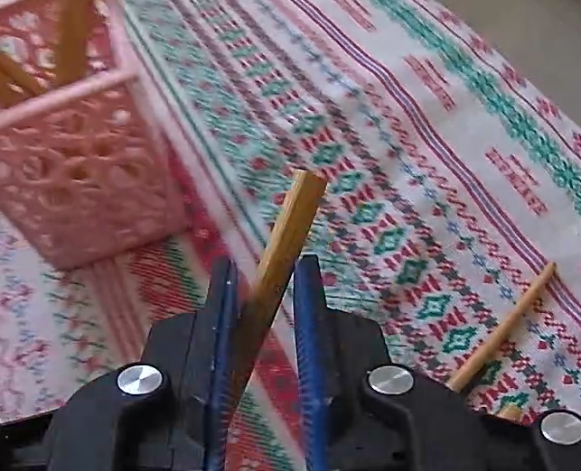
Input: what depth is the point at <126, 425> at
A rough figure will do. Use a full sentence.
Output: Measured from the camera, the point at <126, 425> is 0.07m away.
Input: what depth is the point at <209, 168> at
A rough figure will do. Use a full sentence.
Output: Measured from the camera, the point at <209, 168> is 0.26m away.
Input: what depth is the point at <275, 13> at
A rough figure will do. Use a full sentence.
Output: Measured from the camera, the point at <275, 13> is 0.31m away.
Input: what depth is the point at <63, 7> at
A rough figure will do. Use a full sentence.
Output: Measured from the camera, the point at <63, 7> is 0.19m away.
Input: what depth is the point at <4, 44> at
A rough figure will do. Use a full sentence.
Output: Measured from the camera, the point at <4, 44> is 0.21m away.
Input: what depth is the point at <542, 274> at
A rough figure will do. Use a full sentence.
Output: Measured from the camera, the point at <542, 274> is 0.22m away.
Input: Tell me the distance from the camera to the point at <330, 107>. A rough figure will do. Use a full sentence.
Output: The point at <330, 107> is at a depth of 0.27m.
